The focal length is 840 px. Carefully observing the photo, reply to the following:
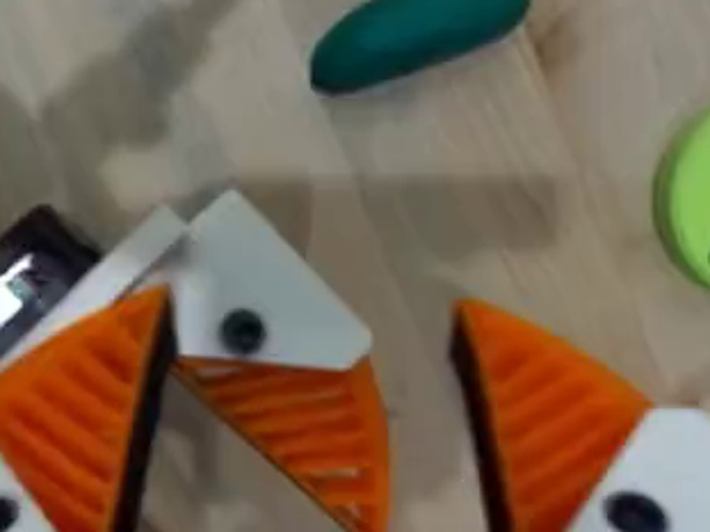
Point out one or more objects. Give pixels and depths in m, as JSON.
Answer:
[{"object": "dark green vegetable", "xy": [416, 30], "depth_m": 0.329}]

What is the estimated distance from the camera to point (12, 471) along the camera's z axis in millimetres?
120

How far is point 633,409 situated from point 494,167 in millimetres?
234

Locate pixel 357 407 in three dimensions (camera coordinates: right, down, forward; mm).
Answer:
(0, 36, 210)

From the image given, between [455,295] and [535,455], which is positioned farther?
[455,295]

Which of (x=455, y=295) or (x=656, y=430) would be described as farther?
(x=455, y=295)

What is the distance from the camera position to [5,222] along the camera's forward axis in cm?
35.1

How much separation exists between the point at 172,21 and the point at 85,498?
0.274m

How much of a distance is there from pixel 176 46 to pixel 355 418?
207 millimetres

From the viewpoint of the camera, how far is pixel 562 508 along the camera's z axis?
123 mm

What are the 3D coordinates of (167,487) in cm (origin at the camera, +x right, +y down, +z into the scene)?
(-8.4, 9.9, 36.4)

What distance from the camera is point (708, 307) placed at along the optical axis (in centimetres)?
37.7

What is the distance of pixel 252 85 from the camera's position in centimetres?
35.5

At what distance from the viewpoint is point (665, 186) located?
0.360 metres

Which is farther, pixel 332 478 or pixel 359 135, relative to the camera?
pixel 359 135

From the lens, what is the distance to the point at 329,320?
19.8cm

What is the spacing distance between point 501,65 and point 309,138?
0.087 metres

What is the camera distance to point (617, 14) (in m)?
0.365
